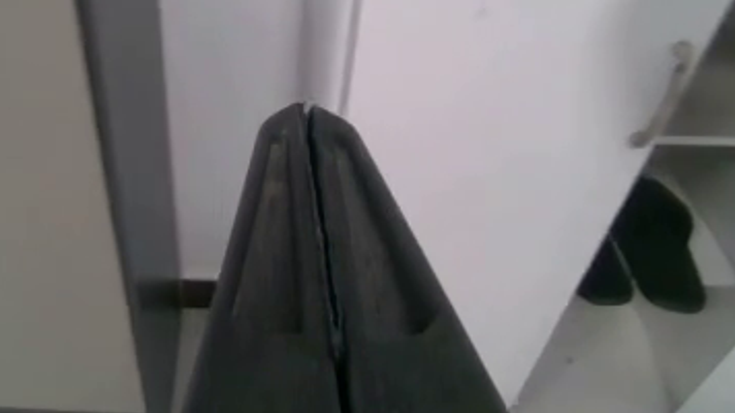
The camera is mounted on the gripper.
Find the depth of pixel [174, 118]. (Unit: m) 0.797 m.
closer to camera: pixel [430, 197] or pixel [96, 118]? Pixel [96, 118].
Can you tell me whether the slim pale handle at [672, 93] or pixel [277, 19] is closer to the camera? The slim pale handle at [672, 93].
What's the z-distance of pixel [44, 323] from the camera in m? 0.644 m.
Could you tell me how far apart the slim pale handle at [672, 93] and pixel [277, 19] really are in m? 0.392 m.
